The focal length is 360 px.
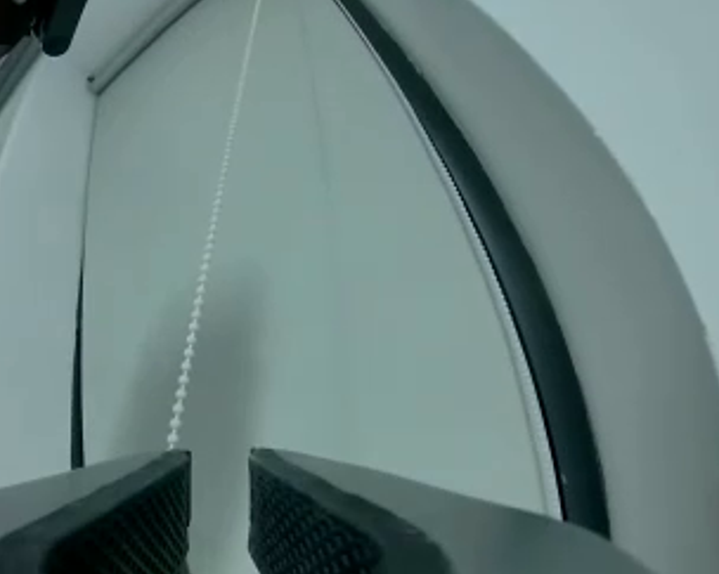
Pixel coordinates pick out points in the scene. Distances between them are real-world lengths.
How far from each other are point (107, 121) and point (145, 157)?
335 mm

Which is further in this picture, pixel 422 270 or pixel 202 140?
pixel 202 140

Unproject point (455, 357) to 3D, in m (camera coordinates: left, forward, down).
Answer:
(-0.097, 0.375, 0.070)

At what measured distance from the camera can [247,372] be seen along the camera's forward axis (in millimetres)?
428

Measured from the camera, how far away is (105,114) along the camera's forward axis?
0.813 m

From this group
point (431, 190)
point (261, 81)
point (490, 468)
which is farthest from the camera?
point (261, 81)

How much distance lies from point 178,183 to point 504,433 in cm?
62.4

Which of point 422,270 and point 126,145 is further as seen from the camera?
point 126,145

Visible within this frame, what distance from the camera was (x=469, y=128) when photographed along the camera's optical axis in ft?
1.296

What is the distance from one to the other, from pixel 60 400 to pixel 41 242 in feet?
1.188

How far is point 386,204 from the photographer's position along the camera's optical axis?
0.443 m

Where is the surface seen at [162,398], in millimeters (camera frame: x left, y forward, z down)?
(280, 459, 171)

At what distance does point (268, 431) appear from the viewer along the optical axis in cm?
39.8

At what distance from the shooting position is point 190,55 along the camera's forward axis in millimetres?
723

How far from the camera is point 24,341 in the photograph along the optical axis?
479 mm

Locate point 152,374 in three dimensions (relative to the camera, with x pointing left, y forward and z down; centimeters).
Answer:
(30.9, 48.0, 14.1)

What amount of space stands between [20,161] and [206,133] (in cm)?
49.7

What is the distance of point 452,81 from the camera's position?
0.346 meters

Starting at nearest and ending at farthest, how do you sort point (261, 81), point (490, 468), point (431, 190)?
point (490, 468) → point (431, 190) → point (261, 81)

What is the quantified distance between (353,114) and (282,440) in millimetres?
447

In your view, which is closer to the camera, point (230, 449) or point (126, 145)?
point (230, 449)

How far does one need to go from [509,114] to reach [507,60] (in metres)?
0.053

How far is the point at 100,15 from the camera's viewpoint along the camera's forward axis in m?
0.722
